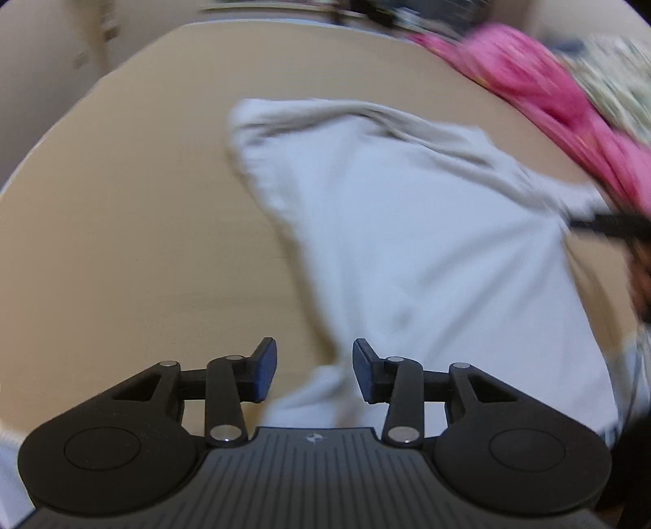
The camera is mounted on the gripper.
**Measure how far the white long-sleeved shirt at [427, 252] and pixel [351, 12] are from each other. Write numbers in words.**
One hundred eighty-nine centimetres.

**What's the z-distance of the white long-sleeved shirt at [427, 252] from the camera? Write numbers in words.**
Thirty-one centimetres.

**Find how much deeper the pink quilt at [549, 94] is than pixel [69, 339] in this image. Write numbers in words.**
Fifty-one centimetres.

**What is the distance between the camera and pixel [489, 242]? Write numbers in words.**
Thirty-three centimetres.

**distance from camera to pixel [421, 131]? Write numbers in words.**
Forty-four centimetres.

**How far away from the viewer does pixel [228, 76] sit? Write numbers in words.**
Fifty-three centimetres.

